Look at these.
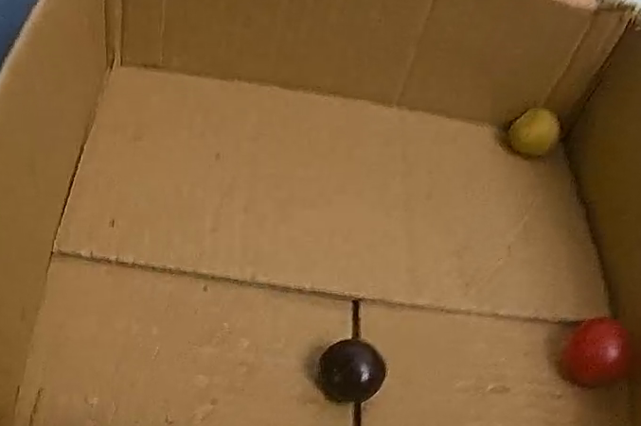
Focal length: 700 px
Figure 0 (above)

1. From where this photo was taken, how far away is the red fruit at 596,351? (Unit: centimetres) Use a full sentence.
The distance from the camera to the red fruit at 596,351 comes out to 27.6 cm.
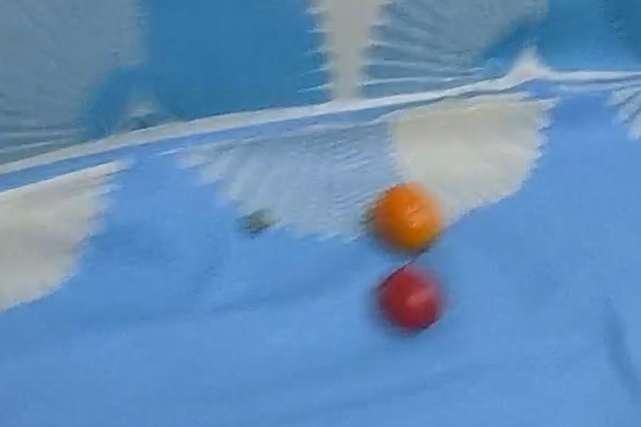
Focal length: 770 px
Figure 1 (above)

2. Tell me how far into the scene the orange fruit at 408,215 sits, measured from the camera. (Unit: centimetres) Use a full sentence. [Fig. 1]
Measured from the camera, the orange fruit at 408,215 is 42.5 cm away.
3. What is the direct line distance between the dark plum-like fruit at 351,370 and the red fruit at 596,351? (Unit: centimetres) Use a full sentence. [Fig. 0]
The vector from the dark plum-like fruit at 351,370 to the red fruit at 596,351 has a length of 11.3 cm.
